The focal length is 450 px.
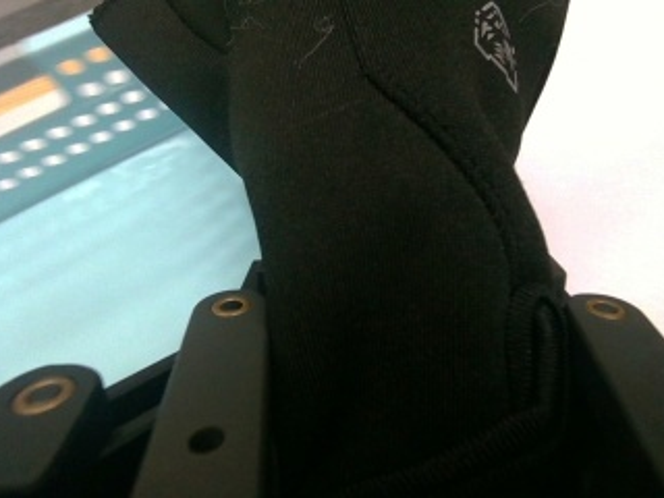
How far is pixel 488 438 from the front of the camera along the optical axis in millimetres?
67

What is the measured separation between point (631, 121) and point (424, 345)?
0.271 m

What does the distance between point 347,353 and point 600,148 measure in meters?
0.256

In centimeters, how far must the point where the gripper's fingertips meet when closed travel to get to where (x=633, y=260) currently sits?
19.3

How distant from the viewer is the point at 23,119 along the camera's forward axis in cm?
25.3

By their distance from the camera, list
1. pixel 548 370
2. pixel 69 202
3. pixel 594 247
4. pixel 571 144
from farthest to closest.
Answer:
pixel 69 202
pixel 571 144
pixel 594 247
pixel 548 370

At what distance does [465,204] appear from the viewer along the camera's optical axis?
7.1 cm

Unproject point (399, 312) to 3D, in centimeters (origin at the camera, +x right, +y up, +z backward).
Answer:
(1.1, -1.0, -7.0)

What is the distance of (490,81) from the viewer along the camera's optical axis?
0.277 feet

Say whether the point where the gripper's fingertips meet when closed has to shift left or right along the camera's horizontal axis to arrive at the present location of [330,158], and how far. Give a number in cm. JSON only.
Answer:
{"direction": "left", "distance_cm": 1.8}

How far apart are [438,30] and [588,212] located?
8.24 inches

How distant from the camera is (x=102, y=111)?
0.267m

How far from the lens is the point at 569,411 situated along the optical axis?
7.0cm

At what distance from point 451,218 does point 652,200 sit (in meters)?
0.239

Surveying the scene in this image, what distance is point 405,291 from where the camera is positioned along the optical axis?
7.0 centimetres

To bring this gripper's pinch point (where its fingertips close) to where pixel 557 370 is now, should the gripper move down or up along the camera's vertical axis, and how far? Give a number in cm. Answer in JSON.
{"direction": "down", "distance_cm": 1.8}

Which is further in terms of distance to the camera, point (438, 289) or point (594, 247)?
point (594, 247)

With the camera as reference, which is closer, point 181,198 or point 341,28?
point 341,28

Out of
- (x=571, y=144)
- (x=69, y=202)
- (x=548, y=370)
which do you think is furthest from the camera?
(x=69, y=202)

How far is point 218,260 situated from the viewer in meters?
0.264

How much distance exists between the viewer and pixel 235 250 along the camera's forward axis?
264 mm

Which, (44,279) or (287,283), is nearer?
(287,283)

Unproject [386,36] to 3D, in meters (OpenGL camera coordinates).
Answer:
(0.010, 0.037, -0.078)

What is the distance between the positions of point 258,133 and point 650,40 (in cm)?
31.6

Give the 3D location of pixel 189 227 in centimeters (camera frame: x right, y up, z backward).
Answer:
(-8.4, 1.3, -27.3)

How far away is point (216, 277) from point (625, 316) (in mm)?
219

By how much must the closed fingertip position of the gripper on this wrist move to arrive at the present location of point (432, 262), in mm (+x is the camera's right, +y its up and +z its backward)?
(-2, 0, 40)
